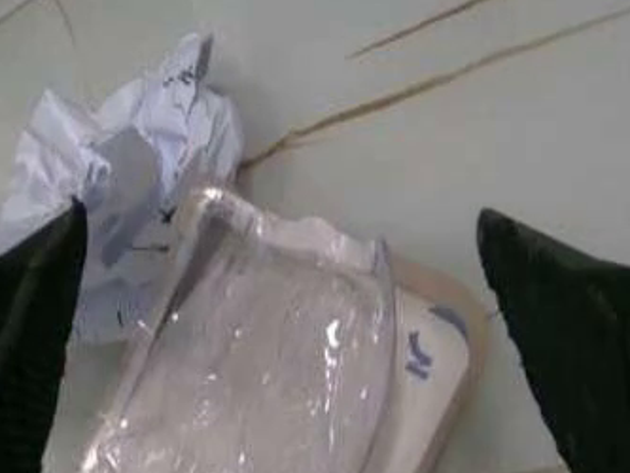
Q1. Need to know if the point at column 290, row 296 is further from the camera than the point at column 12, row 87.
A1. no

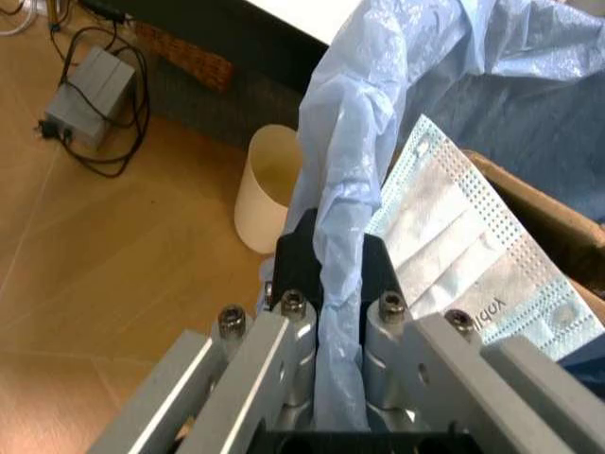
Q2. Need to know if the point at column 77, row 420 is further from the camera than the point at column 251, row 117.
A2. no

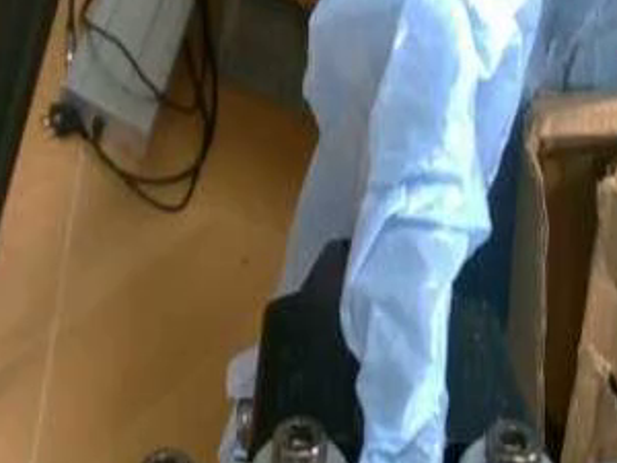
Q3. Need to know if the point at column 124, row 114 is further from the camera than the point at column 393, row 194.
A3. yes

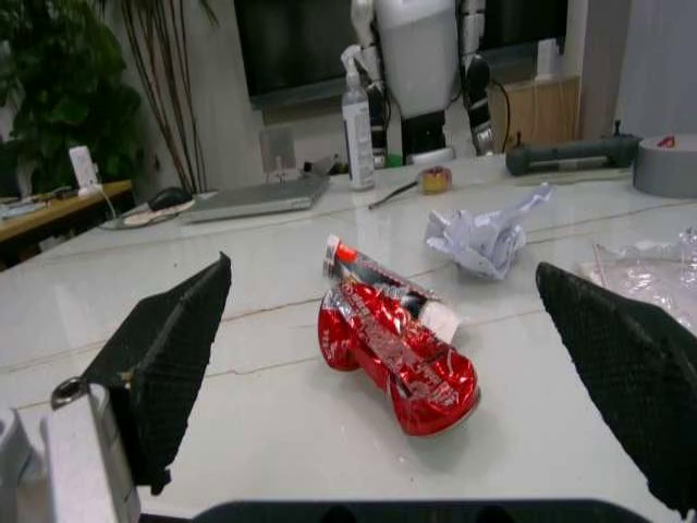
Q4. Need to know if the point at column 439, row 381 is further from the camera than the point at column 170, row 227.
A4. no

